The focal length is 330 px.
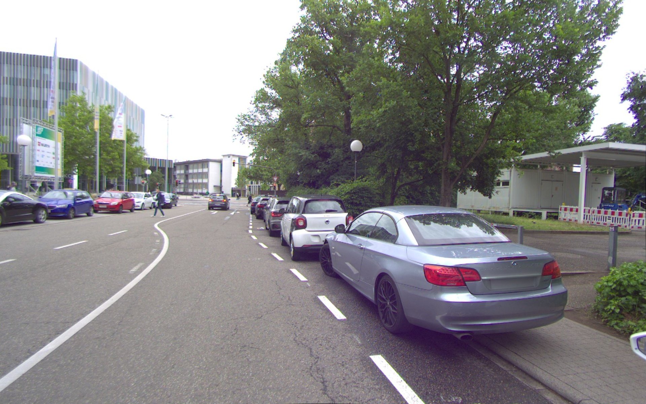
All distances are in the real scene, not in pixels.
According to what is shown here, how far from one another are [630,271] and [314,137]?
1706cm

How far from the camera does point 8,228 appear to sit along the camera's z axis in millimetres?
11300

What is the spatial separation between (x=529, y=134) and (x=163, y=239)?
1591cm

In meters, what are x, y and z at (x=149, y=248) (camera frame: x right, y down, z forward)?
(-4.29, 1.04, 8.06)

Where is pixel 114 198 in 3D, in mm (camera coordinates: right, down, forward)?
(-14086, -388, 22129)

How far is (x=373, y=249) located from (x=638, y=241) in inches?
543

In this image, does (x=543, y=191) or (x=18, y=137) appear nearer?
(x=18, y=137)

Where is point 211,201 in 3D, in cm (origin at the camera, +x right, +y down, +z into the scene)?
(-1056, -25, 3080)

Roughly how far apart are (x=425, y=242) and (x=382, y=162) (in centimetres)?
1447

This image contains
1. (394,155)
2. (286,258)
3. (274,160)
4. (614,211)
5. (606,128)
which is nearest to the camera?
(286,258)

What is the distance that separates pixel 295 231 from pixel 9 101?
9172 centimetres

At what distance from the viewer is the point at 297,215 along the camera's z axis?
7.90 metres

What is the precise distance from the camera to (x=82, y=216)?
1641 centimetres

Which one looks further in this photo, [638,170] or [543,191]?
[638,170]

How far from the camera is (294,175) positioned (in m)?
33.8

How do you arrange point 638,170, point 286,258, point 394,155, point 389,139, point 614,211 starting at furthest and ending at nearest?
point 638,170 > point 614,211 > point 389,139 > point 394,155 > point 286,258

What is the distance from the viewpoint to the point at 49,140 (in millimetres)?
21616

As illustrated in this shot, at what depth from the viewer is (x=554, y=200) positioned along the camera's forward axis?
2700 centimetres

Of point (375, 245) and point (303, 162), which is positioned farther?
point (303, 162)

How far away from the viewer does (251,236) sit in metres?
11.4

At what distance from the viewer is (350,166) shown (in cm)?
2152

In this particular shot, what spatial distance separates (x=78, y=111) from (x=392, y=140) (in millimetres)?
39905

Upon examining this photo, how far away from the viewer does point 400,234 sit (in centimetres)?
395
